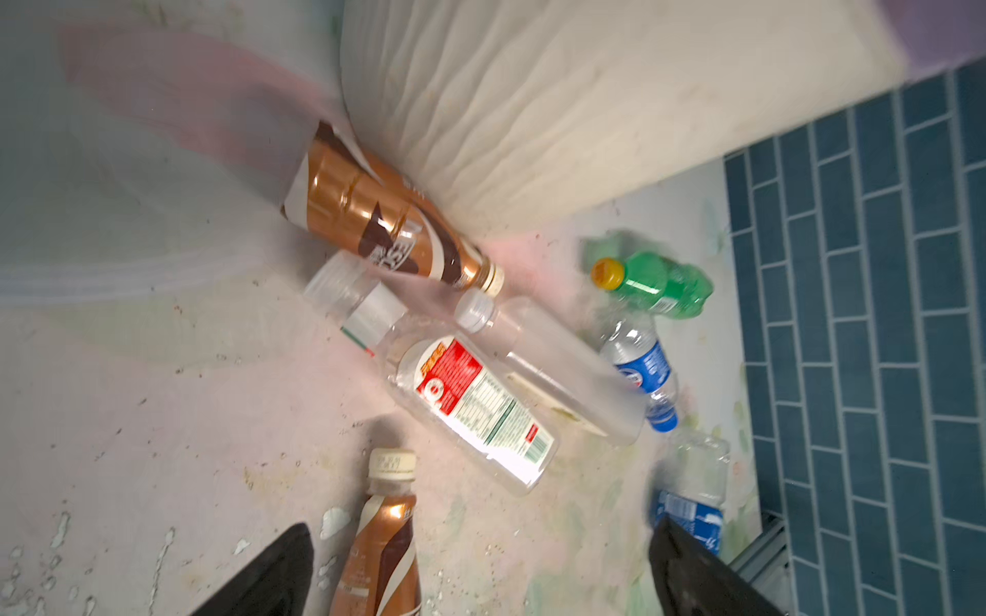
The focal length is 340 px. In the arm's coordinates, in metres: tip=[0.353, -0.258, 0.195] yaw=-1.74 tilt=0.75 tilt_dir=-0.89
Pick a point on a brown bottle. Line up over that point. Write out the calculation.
Brown bottle: pixel (378, 219)
Where the gripper would land: (342, 429)
Offset right in the image ~ 0.007 m
Offset up in the image ~ 0.128 m
Image right, in the arm's axes = (cos(yaw), sin(yaw)) = (cos(-1.74), sin(-1.74)) = (-0.168, -0.986)
Image up, in the arm's axes = (-sin(yaw), cos(yaw)) = (0.986, -0.168)
Move = offset right * image right + offset up * image up = 0.007 * (-0.168, -0.986) + 0.128 * (0.986, -0.168) = (0.125, -0.028) m
New position = tip + move = (0.353, -0.258) + (0.125, -0.028) = (0.478, -0.286) m
Distance to move = sqrt(0.125**2 + (-0.028)**2) = 0.128 m
Lined up already (within 0.02 m)? 0.128 >= 0.02, so no
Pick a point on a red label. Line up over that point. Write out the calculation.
Red label: pixel (453, 373)
Where the gripper would land: (342, 429)
Offset right in the image ~ 0.058 m
Offset up in the image ~ 0.038 m
Image right, in the arm's axes = (cos(yaw), sin(yaw)) = (cos(-1.74), sin(-1.74)) = (-0.168, -0.986)
Image up, in the arm's axes = (-sin(yaw), cos(yaw)) = (0.986, -0.168)
Move = offset right * image right + offset up * image up = 0.058 * (-0.168, -0.986) + 0.038 * (0.986, -0.168) = (0.028, -0.064) m
New position = tip + move = (0.353, -0.258) + (0.028, -0.064) = (0.381, -0.322) m
Distance to move = sqrt(0.028**2 + (-0.064)**2) = 0.070 m
Lined up already (within 0.02 m)? 0.070 >= 0.02, so no
